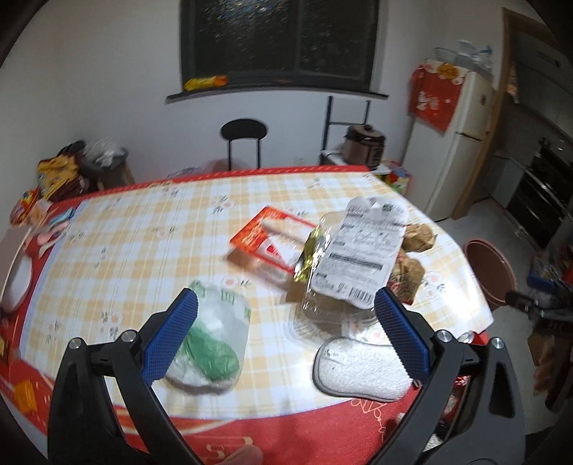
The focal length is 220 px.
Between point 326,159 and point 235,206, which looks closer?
point 235,206

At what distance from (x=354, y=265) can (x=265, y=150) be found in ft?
4.389

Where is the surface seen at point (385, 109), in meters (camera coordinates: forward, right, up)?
(1.497, 0.814, 0.986)

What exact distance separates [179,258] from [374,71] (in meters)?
1.857

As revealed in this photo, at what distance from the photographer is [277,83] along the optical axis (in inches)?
45.85

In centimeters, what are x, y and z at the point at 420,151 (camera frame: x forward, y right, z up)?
(151.6, 111.3, 64.7)

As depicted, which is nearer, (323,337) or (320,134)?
(323,337)

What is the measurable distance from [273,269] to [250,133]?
0.881 metres

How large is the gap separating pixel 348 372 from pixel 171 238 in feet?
1.415

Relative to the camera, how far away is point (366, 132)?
4.070 ft

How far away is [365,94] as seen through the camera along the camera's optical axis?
1365mm

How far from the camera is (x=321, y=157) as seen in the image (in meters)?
1.620

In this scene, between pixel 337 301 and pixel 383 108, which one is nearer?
pixel 337 301

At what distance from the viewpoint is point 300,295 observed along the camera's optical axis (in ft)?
1.187

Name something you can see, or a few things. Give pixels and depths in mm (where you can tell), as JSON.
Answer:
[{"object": "red-and-white package", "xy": [272, 236]}, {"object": "checked tablecloth", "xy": [143, 236], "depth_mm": 442}, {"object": "white printed label", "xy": [362, 257], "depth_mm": 289}, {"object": "green-and-white plastic bag", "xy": [215, 340], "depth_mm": 219}, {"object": "black chair", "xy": [244, 128], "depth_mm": 1036}]

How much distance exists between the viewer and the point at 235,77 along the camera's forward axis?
1.139m

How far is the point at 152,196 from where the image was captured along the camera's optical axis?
0.558 metres

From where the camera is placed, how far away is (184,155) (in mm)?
1263
